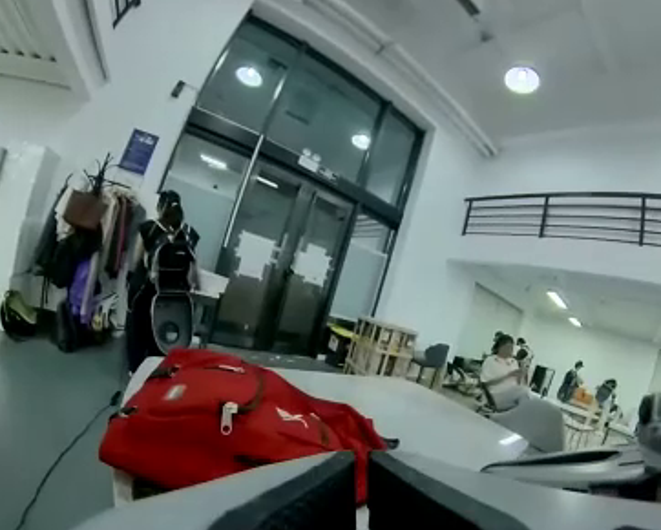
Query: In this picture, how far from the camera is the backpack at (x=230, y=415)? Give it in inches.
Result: 12.0
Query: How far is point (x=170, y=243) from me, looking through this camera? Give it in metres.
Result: 1.736
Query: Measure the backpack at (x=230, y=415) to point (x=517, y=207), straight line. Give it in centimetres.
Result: 521.4
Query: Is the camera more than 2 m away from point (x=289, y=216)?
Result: Yes.
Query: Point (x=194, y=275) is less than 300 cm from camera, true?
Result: Yes.
